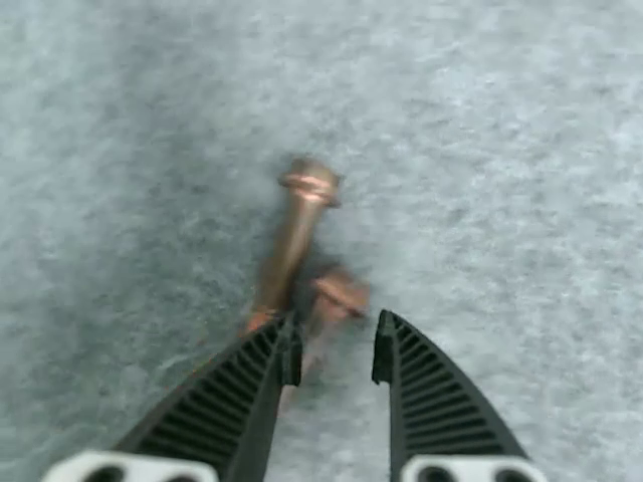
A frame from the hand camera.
(1) depth of the bolts @ (300, 236)
(in centimetres) Return JSON.
Solution: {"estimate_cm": 13.7}
(2) Would the spot at pixel (336, 378) be more than 20 cm from the camera in this shot? Return JSON.
Solution: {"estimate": false}
(3) From the viewpoint of this shot, is the spot at pixel (524, 353) under 28 cm away? Return JSON.
Solution: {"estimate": true}
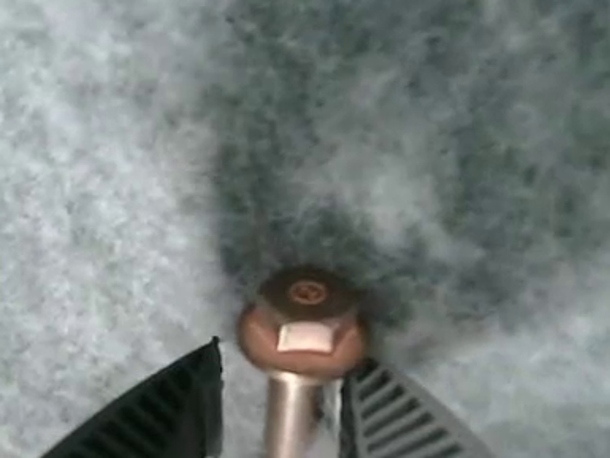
(4) depth of the bolt @ (287, 427)
(in centimetres) Return JSON.
Solution: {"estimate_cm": 11.1}
(5) Would the spot at pixel (533, 244) be more than 5 cm from the camera in this shot? Return JSON.
Solution: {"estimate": true}
(6) From the viewpoint of this shot, is the spot at pixel (602, 442) under 20 cm away? Return JSON.
Solution: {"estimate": true}
